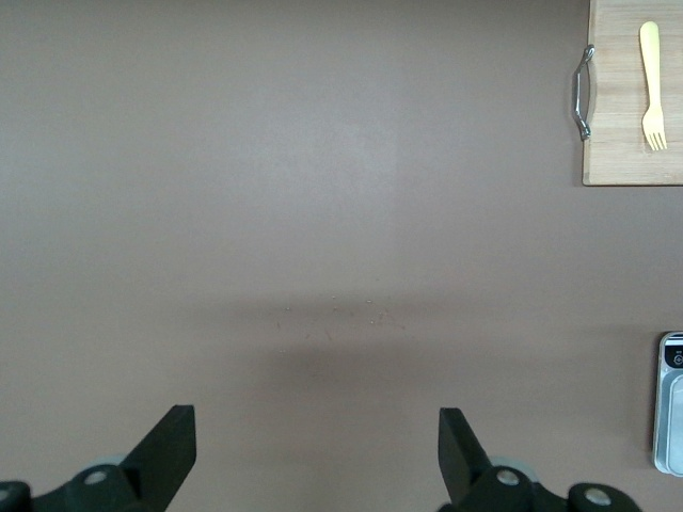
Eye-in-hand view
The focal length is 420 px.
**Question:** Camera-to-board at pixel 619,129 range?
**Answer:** approx. 21.1 in

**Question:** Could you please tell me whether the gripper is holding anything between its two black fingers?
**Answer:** No, there is nothing held between the gripper's fingers.

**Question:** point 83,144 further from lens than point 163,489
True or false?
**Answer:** true

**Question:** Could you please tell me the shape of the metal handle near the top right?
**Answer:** Curved, like a shallow arch

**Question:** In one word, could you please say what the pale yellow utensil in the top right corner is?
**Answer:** Fork

